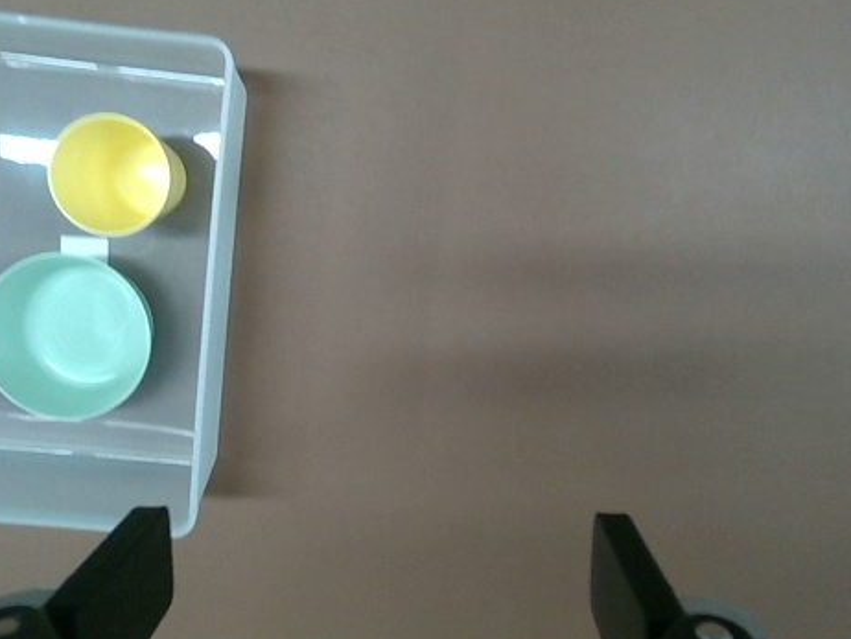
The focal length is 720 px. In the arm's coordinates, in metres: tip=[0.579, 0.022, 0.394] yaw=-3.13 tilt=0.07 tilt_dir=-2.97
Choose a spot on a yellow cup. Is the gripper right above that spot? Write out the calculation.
Yellow cup: at (115, 177)
Where the gripper would land: (382, 323)
Gap right in the picture ≈ -0.193 m
Gap up in the picture ≈ 0.115 m
Picture right, in the arm's axes = (cos(yaw), sin(yaw)) = (cos(-3.13), sin(-3.13)) = (-1.000, -0.012)
Picture up, in the arm's axes = (-sin(yaw), cos(yaw)) = (0.012, -1.000)
Move = gap right × picture right + gap up × picture up = -0.193 × (-1.000, -0.012) + 0.115 × (0.012, -1.000) = (0.194, -0.113) m
Target = tip + move = (0.579, 0.022) + (0.194, -0.113) = (0.773, -0.091) m
Length of the move = √(0.194² + (-0.113)²) = 0.225 m
Lined up (within 0.02 m)? 0.225 ≥ 0.02, so no
